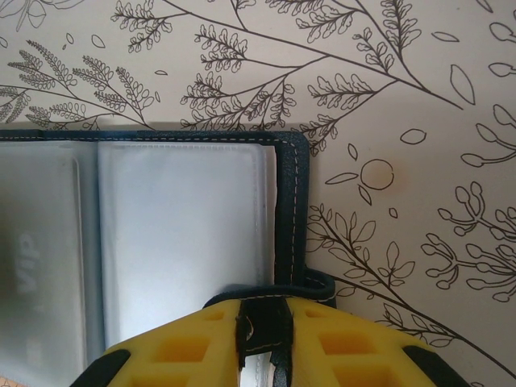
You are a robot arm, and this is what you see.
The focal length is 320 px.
Q: How far is the card at (28, 282) from where the fingertips are?
[A] 0.041 m
[B] 0.141 m
[C] 0.094 m
[D] 0.062 m
A: [C] 0.094 m
